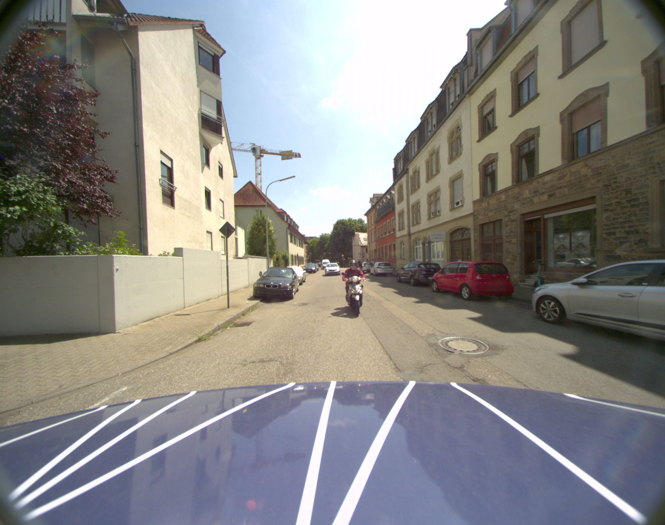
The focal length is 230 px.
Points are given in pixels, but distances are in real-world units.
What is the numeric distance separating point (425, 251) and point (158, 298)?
20.3 metres

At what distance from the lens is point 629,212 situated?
22.6 ft

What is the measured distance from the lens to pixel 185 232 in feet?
37.6

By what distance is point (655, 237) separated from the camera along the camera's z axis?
6403mm

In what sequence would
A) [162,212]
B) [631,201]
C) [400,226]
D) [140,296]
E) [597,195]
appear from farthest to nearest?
[400,226], [162,212], [597,195], [631,201], [140,296]

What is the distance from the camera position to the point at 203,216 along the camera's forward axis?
44.9 feet

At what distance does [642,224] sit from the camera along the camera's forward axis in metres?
6.62

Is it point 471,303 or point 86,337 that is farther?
point 471,303

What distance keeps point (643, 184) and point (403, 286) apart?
32.4 ft

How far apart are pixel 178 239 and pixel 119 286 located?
6213mm

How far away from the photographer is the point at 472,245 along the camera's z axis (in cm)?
1421

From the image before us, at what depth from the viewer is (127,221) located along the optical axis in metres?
8.34

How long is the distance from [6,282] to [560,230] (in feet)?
63.2

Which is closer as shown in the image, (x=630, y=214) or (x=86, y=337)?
(x=86, y=337)

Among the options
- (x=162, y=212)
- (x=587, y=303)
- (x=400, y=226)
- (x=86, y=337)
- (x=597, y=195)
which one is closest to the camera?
(x=587, y=303)

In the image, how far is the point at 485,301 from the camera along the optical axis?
9276 millimetres

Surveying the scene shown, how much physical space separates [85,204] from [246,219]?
27516mm

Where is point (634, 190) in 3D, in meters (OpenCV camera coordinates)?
(8.71, -2.15, 6.75)

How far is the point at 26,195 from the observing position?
15.0ft

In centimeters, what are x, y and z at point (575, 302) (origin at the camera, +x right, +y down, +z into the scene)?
(490, 76, 474)

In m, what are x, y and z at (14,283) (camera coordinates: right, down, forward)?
(-6.50, 0.38, 4.76)

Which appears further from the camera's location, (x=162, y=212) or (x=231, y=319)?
(x=162, y=212)

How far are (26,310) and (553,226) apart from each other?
16.5 m
